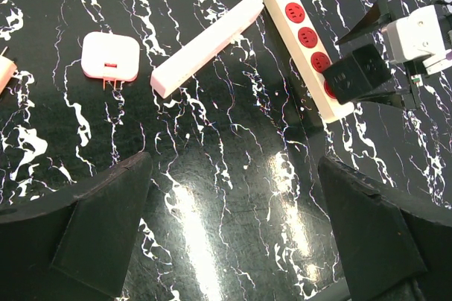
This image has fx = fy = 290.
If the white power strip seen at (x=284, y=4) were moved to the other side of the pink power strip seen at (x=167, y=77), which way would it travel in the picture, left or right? Left.
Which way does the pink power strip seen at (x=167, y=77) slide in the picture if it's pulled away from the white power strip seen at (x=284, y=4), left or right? Left.
